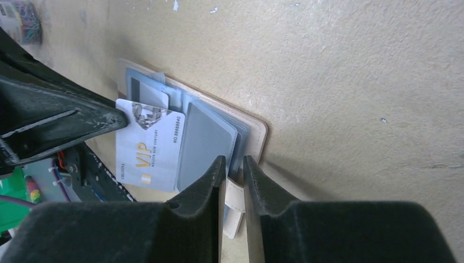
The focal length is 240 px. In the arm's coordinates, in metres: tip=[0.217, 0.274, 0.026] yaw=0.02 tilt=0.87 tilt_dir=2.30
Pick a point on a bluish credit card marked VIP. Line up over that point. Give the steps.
Bluish credit card marked VIP: at (146, 149)
Where the gripper would land: (248, 152)
Error right in the picture ≈ -0.088 m
Error up in the picture ≈ -0.010 m
Picture right, in the arm's axes = (cos(yaw), sin(yaw)) = (cos(0.02), sin(0.02)) = (1.000, 0.020)
Picture up, in the arm's axes = (-sin(yaw), cos(yaw)) = (-0.020, 1.000)
Move = error right * picture right + error up * picture up = -0.088 * (1.000, 0.020) + (-0.010) * (-0.020, 1.000) = (-0.088, -0.012) m
Goal = tip + move = (0.217, 0.274) + (-0.088, -0.012) = (0.129, 0.262) m
Distance to move = sqrt((-0.088)^2 + (-0.012)^2) = 0.089 m
Lined up before the move (within 0.02 m)? 0.089 >= 0.02, so no
